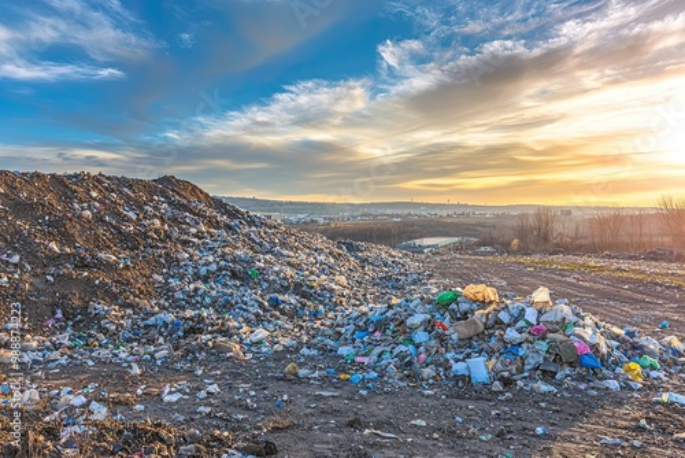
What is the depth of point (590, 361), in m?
5.57
